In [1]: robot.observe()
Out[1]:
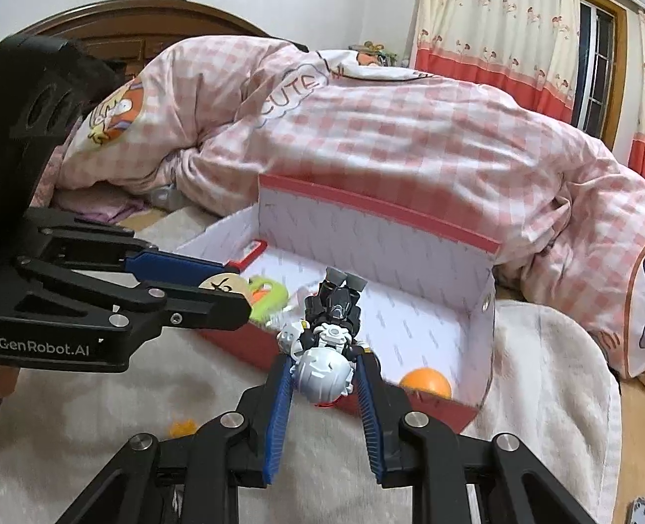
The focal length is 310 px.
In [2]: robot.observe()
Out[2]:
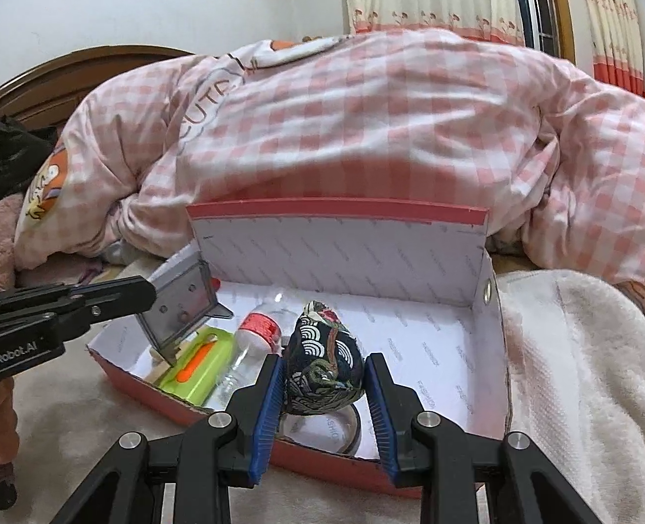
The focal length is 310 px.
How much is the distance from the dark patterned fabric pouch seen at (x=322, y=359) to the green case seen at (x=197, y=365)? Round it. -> Roughly 0.14 meters.
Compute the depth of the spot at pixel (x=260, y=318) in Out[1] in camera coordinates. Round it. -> Roughly 0.25 meters.
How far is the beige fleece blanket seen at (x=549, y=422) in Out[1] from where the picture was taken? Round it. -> Roughly 0.18 meters.
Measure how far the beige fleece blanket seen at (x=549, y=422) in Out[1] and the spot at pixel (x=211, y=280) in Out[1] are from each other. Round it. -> Roughly 0.29 meters.
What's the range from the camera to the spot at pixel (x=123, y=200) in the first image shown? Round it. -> Roughly 0.49 meters.
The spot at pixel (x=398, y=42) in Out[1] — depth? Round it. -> Roughly 2.05 meters.
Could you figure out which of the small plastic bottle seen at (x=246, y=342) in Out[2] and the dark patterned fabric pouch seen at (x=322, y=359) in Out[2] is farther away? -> The small plastic bottle.
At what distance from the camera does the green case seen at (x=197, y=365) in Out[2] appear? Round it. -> Roughly 0.20 meters.
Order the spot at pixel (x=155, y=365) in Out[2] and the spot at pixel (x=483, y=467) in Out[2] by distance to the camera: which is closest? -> The spot at pixel (x=483, y=467) in Out[2].
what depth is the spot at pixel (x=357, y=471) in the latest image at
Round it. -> Roughly 0.11 meters.
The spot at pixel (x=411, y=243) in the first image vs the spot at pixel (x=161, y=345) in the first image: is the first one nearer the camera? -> Nope.
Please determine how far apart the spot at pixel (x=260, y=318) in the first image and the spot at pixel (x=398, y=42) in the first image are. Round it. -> Roughly 2.74 meters.
